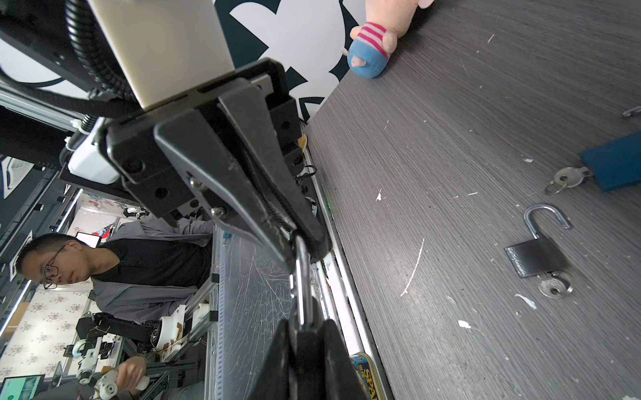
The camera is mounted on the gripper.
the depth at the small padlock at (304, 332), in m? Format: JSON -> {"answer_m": 0.075}
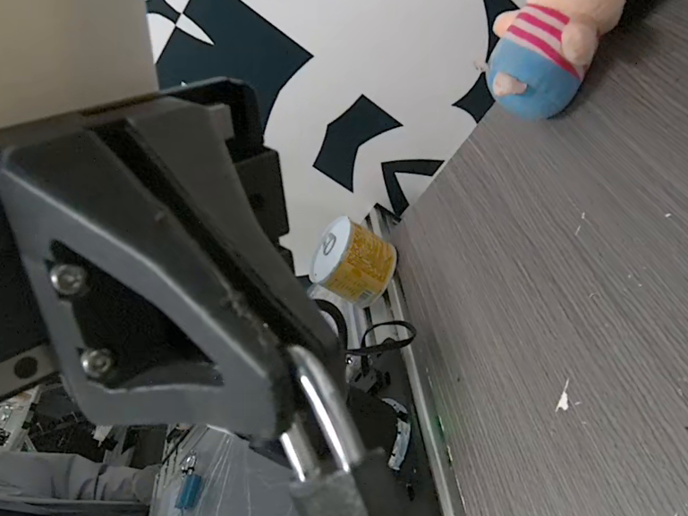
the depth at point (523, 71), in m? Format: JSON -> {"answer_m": 0.474}
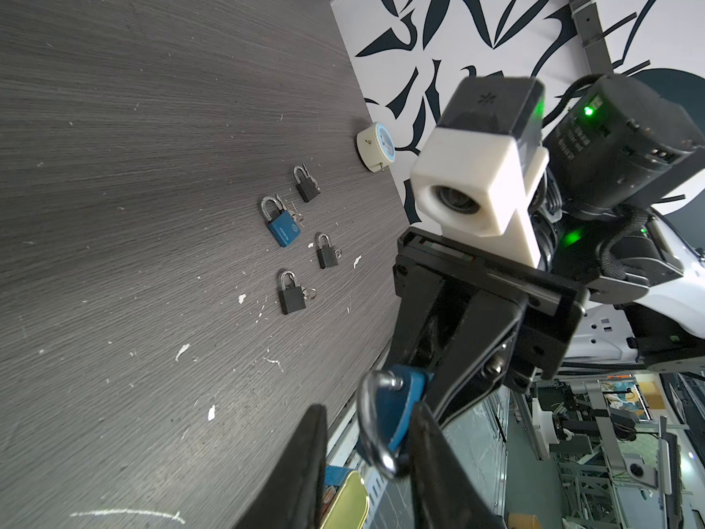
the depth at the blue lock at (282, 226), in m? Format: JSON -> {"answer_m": 0.387}
